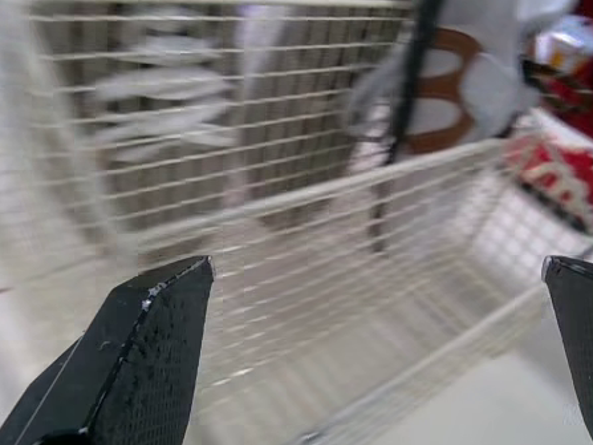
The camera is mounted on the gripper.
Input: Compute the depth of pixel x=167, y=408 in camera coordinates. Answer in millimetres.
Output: It's 77 millimetres away.
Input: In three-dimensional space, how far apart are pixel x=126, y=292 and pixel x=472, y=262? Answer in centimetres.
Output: Around 34.0 centimetres.
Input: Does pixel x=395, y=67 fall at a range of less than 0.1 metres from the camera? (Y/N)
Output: N
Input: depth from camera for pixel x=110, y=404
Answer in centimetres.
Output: Estimated at 6.1 centimetres.
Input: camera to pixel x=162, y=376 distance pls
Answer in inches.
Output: 2.9 inches or so.
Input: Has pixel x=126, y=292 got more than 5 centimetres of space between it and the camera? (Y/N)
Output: Y
